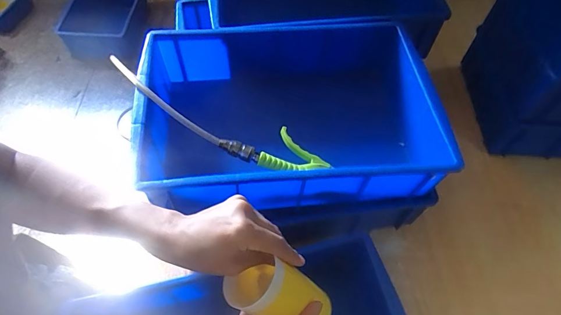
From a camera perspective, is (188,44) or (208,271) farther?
(188,44)

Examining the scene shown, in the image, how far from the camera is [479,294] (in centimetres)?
53.9

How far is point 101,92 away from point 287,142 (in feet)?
4.715

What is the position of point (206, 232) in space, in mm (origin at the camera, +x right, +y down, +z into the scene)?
(-67, 67, 312)

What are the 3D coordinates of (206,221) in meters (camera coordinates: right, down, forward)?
(-0.068, 0.059, 0.318)

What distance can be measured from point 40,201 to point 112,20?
72.25 inches

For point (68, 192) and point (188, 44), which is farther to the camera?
point (188, 44)

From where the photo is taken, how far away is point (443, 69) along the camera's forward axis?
793mm

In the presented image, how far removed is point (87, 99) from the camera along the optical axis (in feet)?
5.279

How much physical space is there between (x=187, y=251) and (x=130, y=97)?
1519 mm

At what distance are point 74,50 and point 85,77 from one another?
0.145 metres

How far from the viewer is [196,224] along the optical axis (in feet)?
1.053

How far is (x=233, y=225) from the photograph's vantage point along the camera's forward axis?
0.305 metres

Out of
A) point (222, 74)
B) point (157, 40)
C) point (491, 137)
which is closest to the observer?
point (157, 40)

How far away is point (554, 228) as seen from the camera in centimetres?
59.1

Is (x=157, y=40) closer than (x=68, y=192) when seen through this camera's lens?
No

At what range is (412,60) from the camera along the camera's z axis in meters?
0.524

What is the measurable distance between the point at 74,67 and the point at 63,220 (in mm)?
1589

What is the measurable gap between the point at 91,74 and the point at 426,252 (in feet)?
5.338

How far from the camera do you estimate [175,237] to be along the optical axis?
0.322 m

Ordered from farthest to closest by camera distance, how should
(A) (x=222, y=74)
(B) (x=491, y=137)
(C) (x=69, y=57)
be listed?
(C) (x=69, y=57)
(B) (x=491, y=137)
(A) (x=222, y=74)

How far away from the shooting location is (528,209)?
608mm

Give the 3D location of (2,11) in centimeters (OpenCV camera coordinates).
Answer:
(-137.2, -72.1, 170.4)
